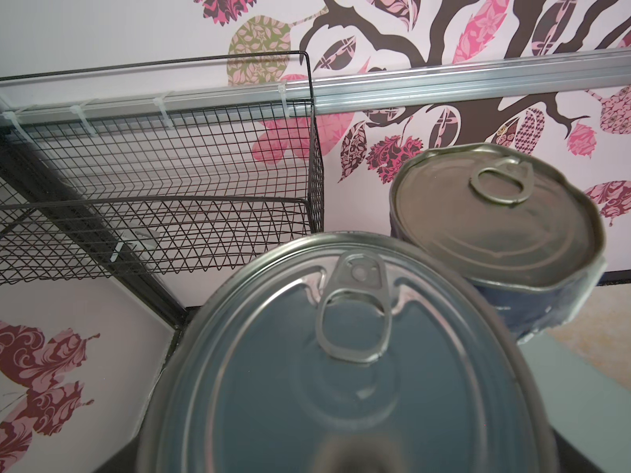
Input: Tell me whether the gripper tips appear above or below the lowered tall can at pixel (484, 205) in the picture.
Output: In the picture, the gripper tips are below the lowered tall can at pixel (484, 205).
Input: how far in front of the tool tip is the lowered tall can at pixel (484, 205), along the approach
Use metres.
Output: 0.033 m or so.
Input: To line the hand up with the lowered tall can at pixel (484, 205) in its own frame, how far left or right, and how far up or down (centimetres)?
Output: It's 5.6 cm right and 4.8 cm up in the gripper's frame.
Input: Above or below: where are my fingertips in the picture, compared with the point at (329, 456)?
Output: In the picture, the fingertips are above the point at (329, 456).
